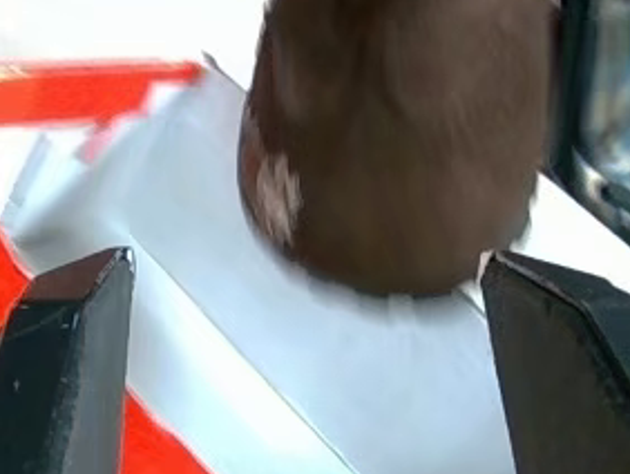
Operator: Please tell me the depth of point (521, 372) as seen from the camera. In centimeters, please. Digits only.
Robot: 9.4
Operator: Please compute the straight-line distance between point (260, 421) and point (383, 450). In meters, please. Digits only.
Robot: 0.046
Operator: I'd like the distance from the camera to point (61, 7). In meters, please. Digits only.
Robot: 0.521
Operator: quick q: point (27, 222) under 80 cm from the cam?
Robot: yes
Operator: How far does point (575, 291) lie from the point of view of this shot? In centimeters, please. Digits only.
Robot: 8.6
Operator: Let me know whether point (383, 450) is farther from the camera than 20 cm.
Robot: yes
